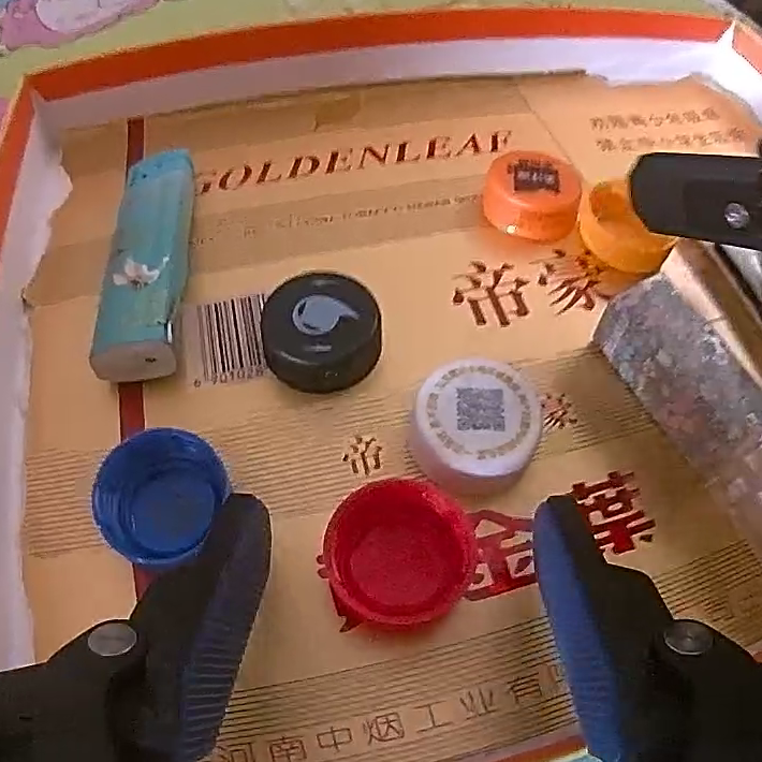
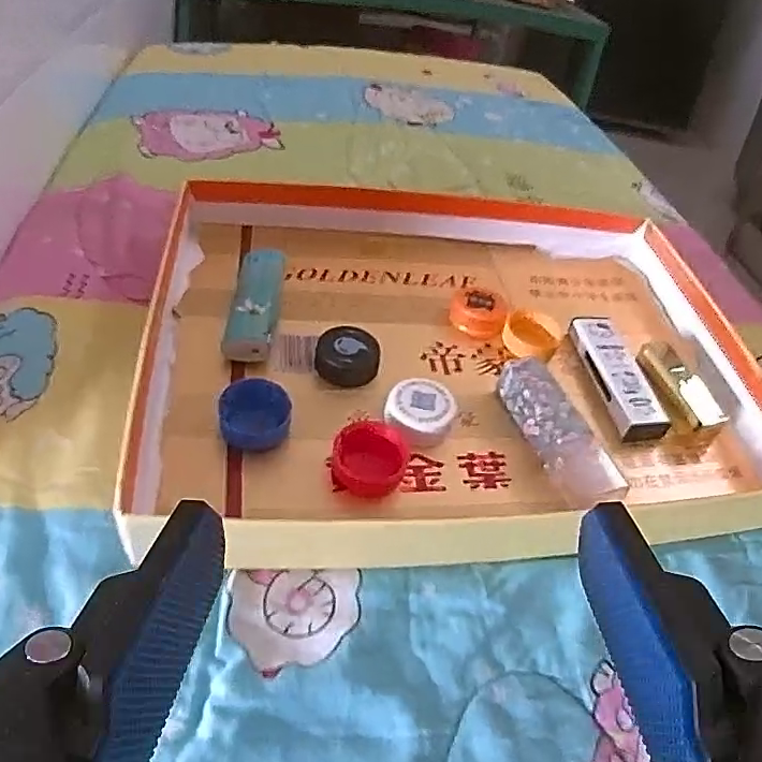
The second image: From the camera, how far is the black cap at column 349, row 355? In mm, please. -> It's roughly 296 mm from the lens.
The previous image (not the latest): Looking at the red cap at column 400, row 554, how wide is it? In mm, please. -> Looks like 32 mm.
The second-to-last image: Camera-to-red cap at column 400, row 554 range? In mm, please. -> Depth: 133 mm.
